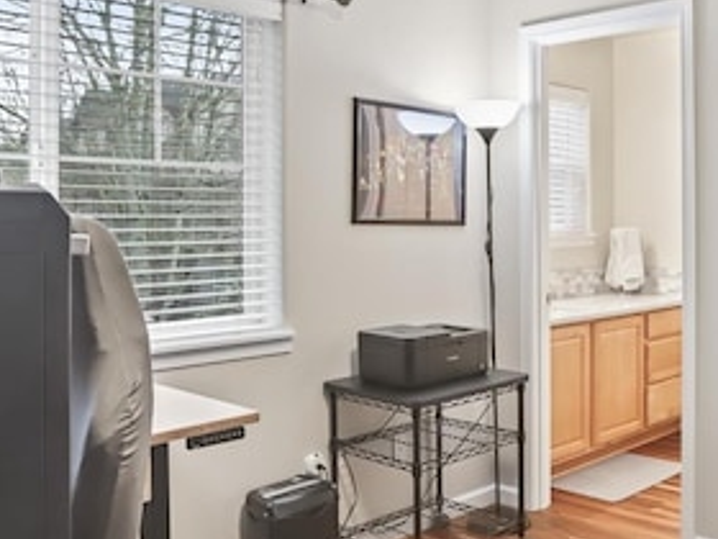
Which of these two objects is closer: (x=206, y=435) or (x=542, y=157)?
(x=206, y=435)

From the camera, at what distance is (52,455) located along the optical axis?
0.75 meters

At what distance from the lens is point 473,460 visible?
4.04 metres

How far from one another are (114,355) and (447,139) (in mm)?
2870

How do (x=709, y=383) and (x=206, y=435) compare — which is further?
(x=709, y=383)

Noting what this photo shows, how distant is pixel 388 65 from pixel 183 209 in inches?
42.6

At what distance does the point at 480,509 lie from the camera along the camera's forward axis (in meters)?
4.02

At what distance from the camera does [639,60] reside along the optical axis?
5486 millimetres

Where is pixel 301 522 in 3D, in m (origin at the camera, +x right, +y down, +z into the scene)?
(-0.18, 0.87, 3.14)

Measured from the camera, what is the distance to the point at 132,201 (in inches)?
117

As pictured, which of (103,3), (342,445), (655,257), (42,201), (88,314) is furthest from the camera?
(655,257)

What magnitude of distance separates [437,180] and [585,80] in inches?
83.8

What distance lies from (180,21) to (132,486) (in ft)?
7.49

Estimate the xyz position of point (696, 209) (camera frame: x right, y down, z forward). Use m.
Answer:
(1.32, -0.23, 3.22)

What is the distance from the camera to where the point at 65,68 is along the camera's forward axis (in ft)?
9.25

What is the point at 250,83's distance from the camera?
325 cm

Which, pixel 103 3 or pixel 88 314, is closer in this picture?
pixel 88 314

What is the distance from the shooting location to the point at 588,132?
545 centimetres

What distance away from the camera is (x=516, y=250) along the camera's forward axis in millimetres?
3981

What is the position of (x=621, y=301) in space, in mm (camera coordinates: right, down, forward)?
(1552, 188, 4938)

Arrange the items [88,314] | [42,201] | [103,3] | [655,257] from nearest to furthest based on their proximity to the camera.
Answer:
[42,201] < [88,314] < [103,3] < [655,257]

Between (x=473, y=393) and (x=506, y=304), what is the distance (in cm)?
78

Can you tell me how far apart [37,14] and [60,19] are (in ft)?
0.23
